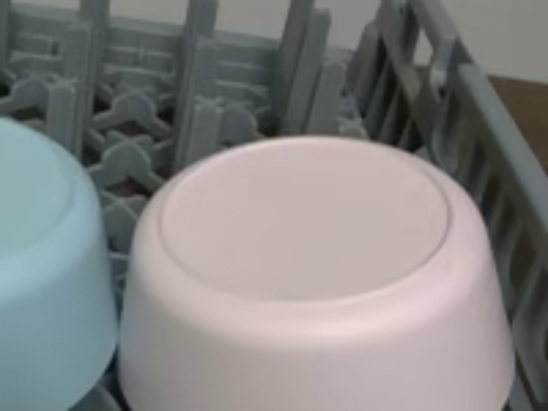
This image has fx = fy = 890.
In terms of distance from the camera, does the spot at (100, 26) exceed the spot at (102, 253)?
yes

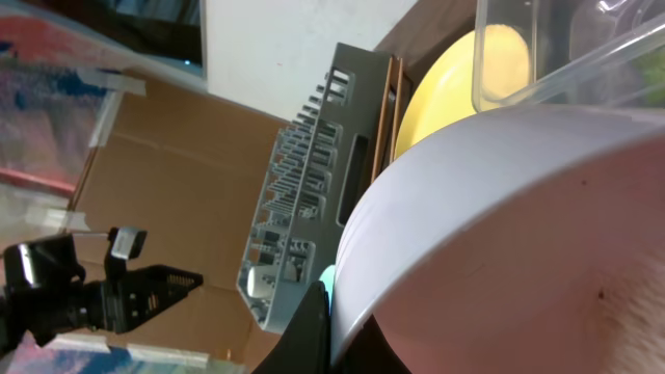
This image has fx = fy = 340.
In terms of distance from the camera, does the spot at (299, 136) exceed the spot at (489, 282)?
yes

